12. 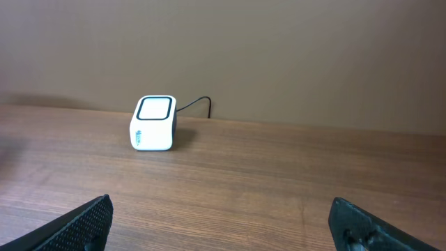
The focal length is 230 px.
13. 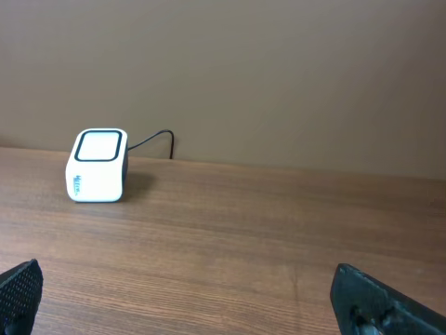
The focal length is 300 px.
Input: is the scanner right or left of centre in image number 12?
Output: Left
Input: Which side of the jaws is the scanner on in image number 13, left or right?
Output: Left
